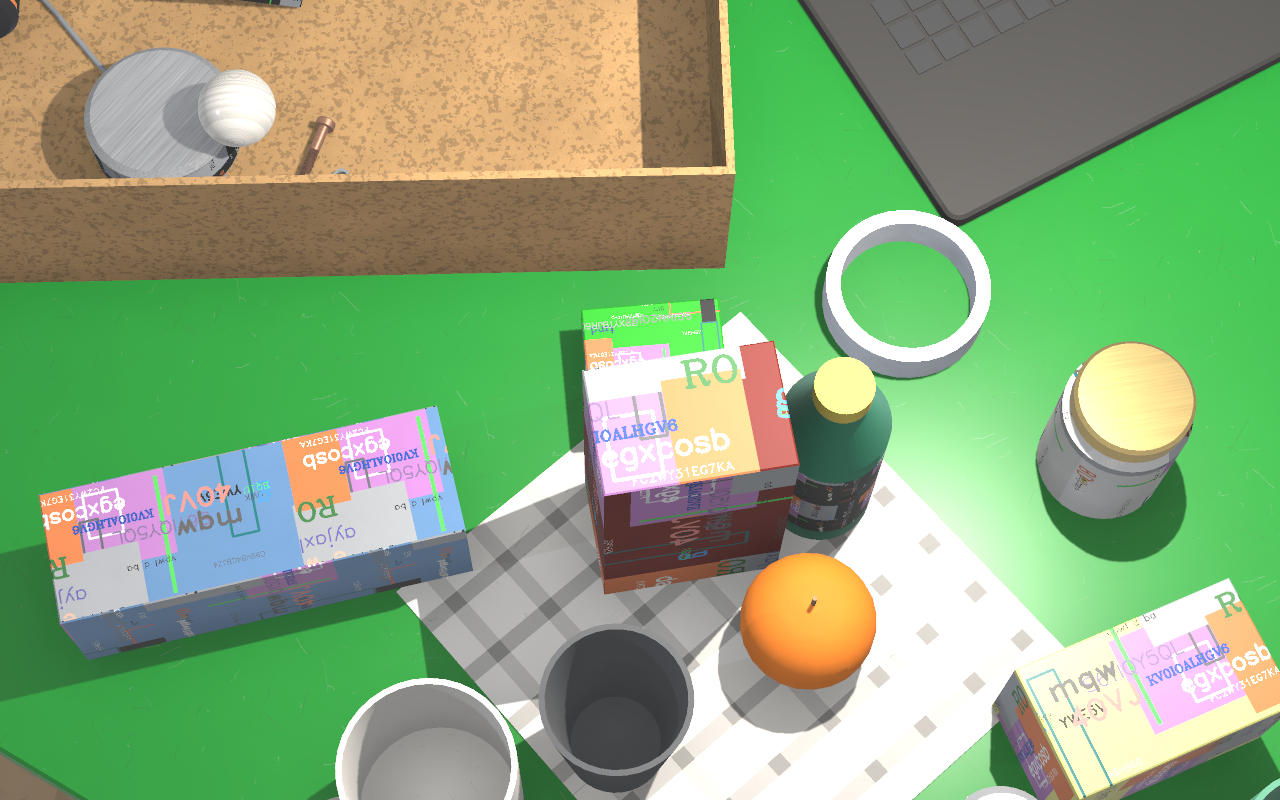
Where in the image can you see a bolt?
(317, 143)

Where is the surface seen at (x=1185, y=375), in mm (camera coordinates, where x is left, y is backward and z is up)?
(-281, -1217, 13)

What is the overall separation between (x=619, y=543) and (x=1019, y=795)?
0.236 metres

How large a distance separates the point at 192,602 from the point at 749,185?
40.2 centimetres

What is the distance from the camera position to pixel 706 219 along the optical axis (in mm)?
1287

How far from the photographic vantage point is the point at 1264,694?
1.182m

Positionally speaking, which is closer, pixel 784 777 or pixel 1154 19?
pixel 784 777

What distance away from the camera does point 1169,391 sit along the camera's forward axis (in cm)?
121.3

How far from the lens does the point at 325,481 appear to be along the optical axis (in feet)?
4.009

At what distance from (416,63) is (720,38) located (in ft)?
0.702

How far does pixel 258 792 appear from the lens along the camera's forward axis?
1.237 meters

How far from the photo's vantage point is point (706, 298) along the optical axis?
134.1 centimetres

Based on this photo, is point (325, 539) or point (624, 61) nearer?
point (325, 539)

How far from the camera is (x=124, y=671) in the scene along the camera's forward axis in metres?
1.259

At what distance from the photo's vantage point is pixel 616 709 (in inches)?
49.22

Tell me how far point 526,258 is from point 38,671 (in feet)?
1.140

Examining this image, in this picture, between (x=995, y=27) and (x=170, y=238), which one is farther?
(x=995, y=27)

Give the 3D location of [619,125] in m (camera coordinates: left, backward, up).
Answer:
(0.012, -1.376, 0.160)
